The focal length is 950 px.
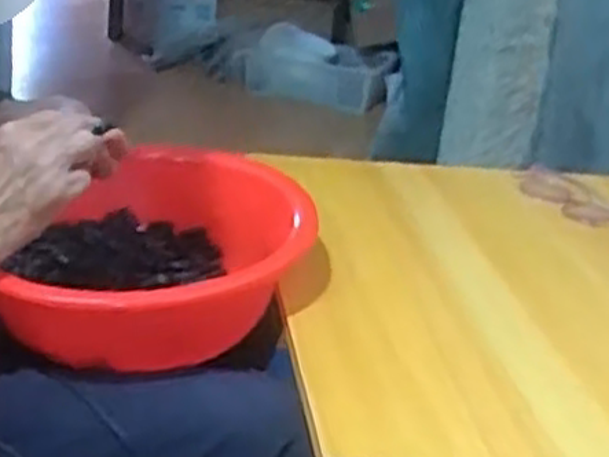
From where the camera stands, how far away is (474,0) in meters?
1.827

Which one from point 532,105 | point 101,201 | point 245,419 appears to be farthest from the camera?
point 532,105

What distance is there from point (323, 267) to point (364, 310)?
431mm

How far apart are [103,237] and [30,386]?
0.255 meters

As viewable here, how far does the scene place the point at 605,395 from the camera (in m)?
1.201

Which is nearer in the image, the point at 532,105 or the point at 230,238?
the point at 230,238

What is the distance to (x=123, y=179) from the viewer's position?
0.923m

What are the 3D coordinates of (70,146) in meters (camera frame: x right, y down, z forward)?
(-0.183, -0.064, 0.732)

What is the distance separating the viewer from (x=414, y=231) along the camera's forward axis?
3.873 feet

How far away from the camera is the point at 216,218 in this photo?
3.165ft

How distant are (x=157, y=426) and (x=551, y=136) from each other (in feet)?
4.179

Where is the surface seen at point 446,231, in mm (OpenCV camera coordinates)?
(164, 4, 1172)

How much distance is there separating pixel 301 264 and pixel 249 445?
0.499 feet

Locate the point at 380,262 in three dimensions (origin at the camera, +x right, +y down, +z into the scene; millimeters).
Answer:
(89, 41, 1199)

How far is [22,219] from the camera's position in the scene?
0.707m

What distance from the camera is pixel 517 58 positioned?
6.017ft

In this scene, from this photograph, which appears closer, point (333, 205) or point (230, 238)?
point (230, 238)

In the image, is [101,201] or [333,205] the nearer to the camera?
[101,201]

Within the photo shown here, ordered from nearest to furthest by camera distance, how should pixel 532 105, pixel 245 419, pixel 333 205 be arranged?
pixel 245 419 → pixel 333 205 → pixel 532 105

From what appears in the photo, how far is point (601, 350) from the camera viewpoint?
1.181 m

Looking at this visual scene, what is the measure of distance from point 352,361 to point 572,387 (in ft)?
0.844

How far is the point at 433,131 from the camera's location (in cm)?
205.3

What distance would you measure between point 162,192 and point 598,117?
998 mm
